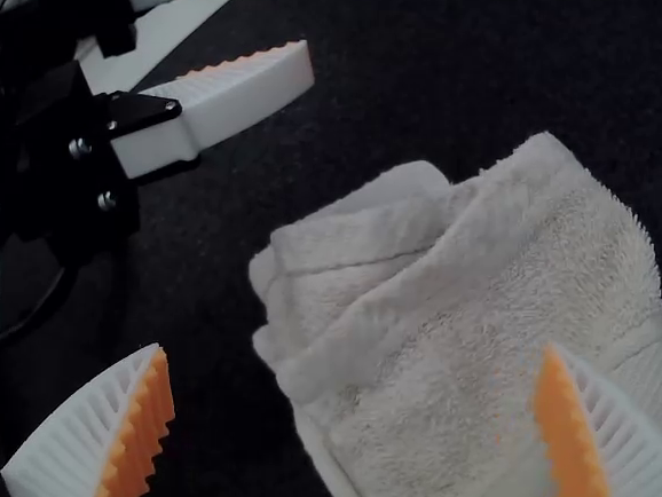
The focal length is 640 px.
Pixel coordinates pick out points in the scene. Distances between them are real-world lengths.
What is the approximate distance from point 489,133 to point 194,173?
17.0cm

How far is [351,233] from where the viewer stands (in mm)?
167

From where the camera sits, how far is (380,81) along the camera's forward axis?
0.946 feet

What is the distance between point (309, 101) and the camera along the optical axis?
311 mm

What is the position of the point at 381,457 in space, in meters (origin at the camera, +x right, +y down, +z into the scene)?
(0.013, 0.054, 0.156)

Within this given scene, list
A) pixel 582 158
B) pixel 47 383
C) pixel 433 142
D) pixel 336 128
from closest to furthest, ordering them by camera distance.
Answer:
pixel 582 158, pixel 433 142, pixel 336 128, pixel 47 383

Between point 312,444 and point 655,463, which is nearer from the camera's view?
point 655,463

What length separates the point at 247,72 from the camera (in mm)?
163

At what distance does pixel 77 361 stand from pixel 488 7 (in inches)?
11.32

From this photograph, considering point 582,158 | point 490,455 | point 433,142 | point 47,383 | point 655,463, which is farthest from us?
point 47,383

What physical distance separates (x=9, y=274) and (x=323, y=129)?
0.962 feet

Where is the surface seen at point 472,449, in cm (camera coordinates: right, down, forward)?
(3.5, 5.1, 15.0)

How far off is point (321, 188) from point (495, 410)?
151 mm

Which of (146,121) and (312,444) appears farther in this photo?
(312,444)

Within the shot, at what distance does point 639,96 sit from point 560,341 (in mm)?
114

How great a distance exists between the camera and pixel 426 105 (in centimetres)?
26.5

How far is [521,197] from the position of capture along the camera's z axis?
15.6 cm

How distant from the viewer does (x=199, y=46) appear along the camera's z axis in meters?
0.411

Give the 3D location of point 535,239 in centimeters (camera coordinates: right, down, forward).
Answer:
(5.2, -0.2, 15.6)

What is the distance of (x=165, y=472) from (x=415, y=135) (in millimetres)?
182

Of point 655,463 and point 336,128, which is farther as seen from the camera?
point 336,128

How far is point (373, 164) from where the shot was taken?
267mm

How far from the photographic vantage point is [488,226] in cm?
15.3
